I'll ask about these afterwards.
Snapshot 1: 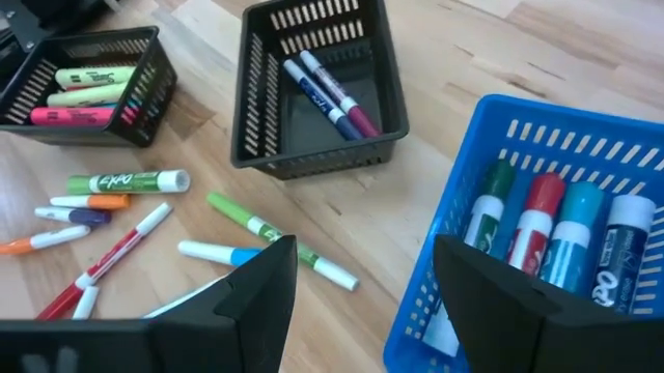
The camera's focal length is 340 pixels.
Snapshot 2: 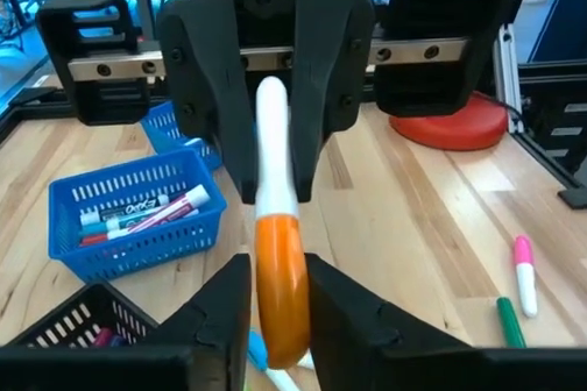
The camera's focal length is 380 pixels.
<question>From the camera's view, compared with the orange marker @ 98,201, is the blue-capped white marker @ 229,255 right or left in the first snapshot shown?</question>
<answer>right</answer>
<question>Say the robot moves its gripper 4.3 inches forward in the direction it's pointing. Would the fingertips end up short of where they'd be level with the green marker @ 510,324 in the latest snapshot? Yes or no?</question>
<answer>yes</answer>
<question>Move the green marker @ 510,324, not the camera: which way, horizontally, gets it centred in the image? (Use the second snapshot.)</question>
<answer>left</answer>
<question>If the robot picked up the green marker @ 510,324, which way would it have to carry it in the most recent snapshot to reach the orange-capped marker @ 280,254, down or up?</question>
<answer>up</answer>
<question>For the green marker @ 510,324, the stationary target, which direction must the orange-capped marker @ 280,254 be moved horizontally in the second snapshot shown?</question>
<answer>right</answer>
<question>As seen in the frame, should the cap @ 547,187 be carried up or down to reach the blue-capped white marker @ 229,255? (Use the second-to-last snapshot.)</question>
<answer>down</answer>
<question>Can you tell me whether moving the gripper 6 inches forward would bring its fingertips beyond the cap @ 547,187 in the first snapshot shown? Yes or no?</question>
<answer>yes</answer>
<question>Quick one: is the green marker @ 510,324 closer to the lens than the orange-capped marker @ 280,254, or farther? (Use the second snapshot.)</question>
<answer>farther</answer>
